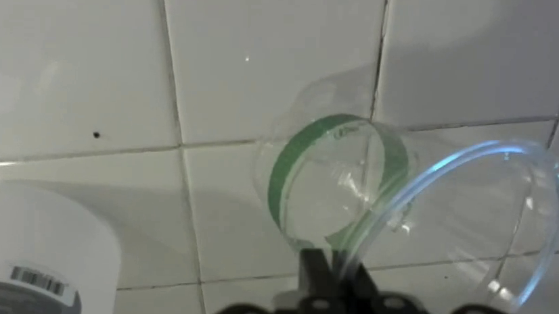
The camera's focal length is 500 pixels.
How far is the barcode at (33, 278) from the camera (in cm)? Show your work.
True size ~ 2.5 cm
Opposite edges: (12, 271), (64, 289)
Size in the image = sqrt((64 - 12)**2 + (289 - 271)**2) = 55 px
Depth = focal length * true size / size in the image = 500 * 2.5 / 55 = 22.7 cm
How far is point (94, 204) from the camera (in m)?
0.311
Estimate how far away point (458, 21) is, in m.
0.254
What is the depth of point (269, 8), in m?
0.245
